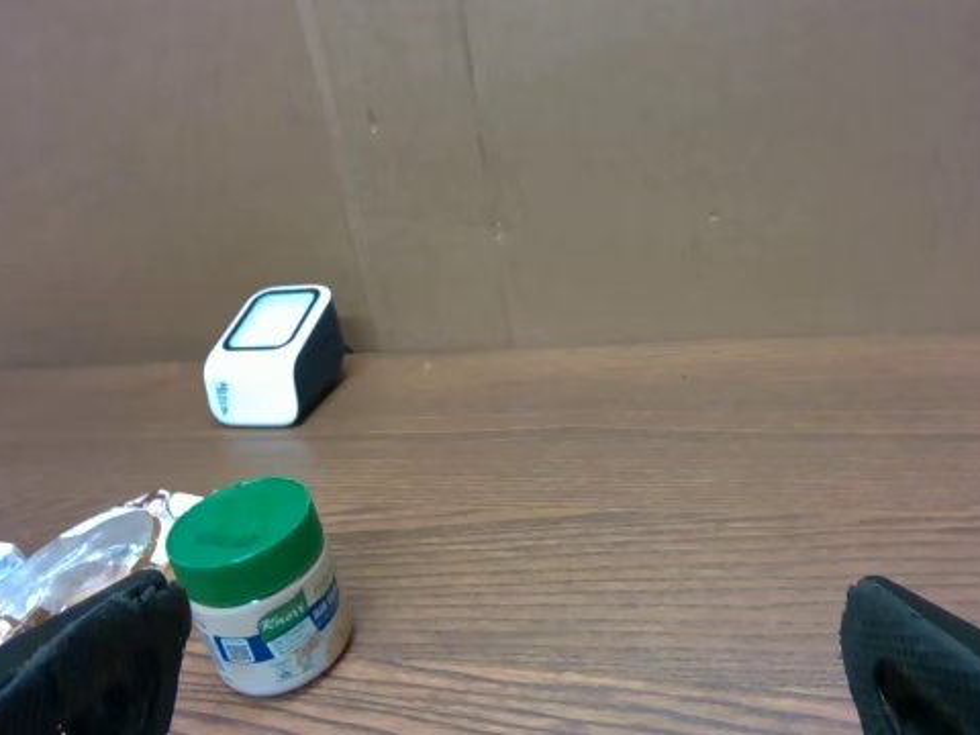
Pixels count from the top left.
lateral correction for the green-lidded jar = left
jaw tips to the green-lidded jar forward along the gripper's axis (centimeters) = 15.8
